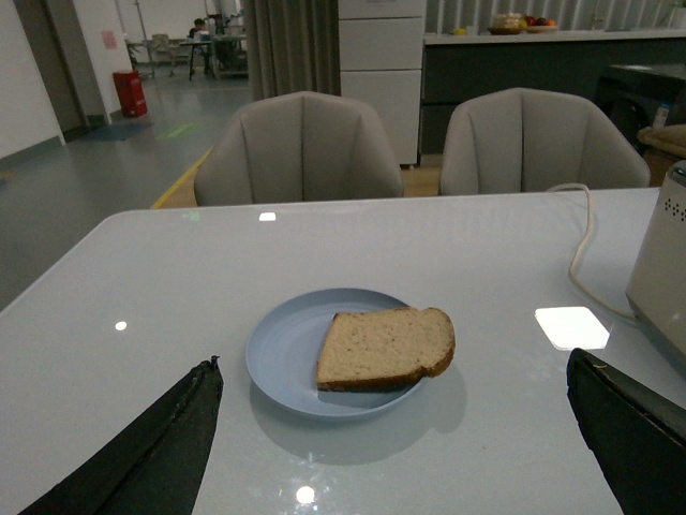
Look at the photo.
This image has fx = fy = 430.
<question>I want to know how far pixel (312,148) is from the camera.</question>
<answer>~39.9in</answer>
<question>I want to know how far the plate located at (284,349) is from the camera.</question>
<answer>~18.5in</answer>
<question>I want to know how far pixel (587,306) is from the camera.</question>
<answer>~21.0in</answer>
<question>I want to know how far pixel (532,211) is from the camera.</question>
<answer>~31.4in</answer>
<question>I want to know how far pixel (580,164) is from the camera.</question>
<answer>~39.4in</answer>
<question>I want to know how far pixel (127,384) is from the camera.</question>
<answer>~17.7in</answer>
